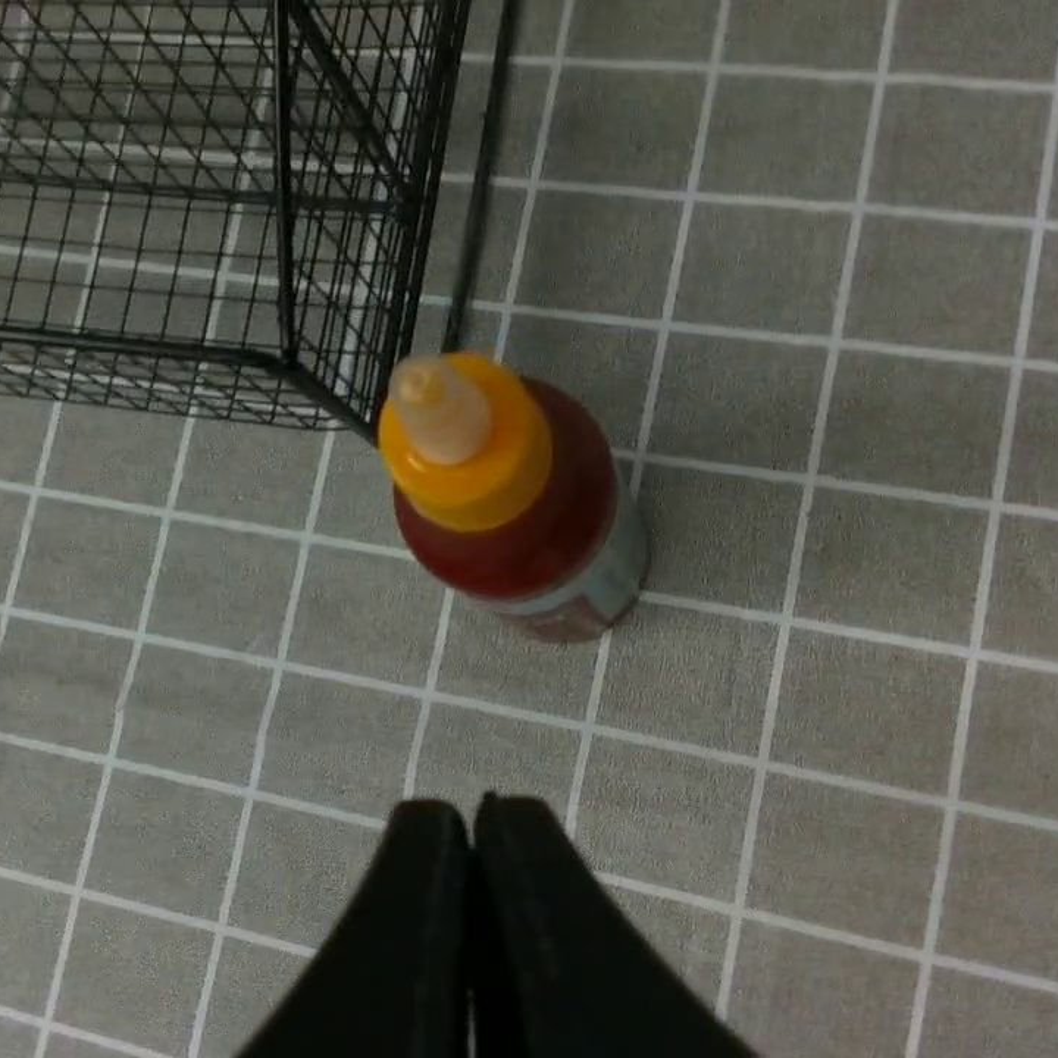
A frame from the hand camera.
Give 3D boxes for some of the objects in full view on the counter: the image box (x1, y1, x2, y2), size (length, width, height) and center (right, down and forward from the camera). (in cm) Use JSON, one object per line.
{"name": "sauce bottle", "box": [378, 353, 649, 642], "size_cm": [4.5, 4.3, 15.1], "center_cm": [0.2, 0.1, 31.2]}

